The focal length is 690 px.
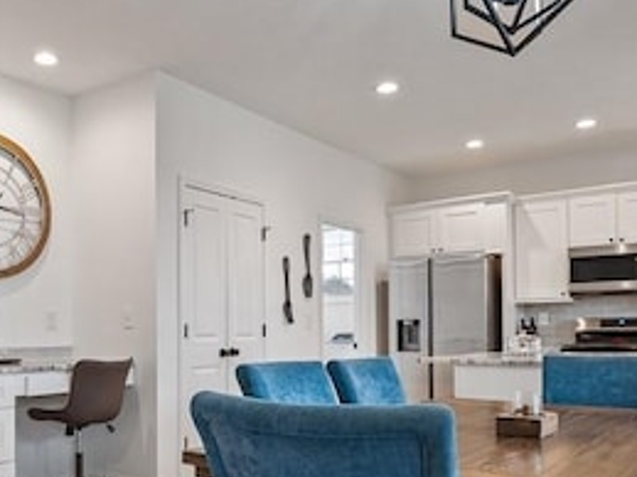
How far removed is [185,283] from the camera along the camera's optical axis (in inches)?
173

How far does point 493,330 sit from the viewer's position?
21.6ft

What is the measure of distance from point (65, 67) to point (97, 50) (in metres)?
0.34

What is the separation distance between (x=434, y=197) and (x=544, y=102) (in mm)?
2289

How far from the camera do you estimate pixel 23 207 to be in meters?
4.21

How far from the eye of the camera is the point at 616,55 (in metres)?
4.68

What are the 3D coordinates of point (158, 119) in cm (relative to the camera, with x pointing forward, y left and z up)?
(432, 102, 72)

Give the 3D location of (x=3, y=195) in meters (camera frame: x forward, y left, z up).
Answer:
(4.09, 1.96, 0.27)

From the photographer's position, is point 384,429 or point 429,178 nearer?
point 384,429

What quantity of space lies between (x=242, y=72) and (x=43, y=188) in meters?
1.47

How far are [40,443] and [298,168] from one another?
119 inches

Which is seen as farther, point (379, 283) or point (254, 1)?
point (379, 283)

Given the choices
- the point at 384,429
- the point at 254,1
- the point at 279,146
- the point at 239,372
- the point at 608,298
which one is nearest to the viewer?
the point at 384,429

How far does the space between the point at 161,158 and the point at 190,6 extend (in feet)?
3.33

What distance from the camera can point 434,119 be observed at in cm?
579

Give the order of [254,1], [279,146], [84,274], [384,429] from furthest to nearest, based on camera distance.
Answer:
1. [279,146]
2. [84,274]
3. [254,1]
4. [384,429]

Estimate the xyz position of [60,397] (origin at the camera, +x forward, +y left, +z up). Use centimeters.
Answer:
(434, 175, -107)

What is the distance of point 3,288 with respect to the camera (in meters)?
4.03

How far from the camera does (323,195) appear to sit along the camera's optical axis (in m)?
6.16

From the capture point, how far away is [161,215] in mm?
4254

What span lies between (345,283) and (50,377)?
10.9ft

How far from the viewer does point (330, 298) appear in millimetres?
6310

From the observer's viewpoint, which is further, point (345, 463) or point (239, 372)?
point (239, 372)
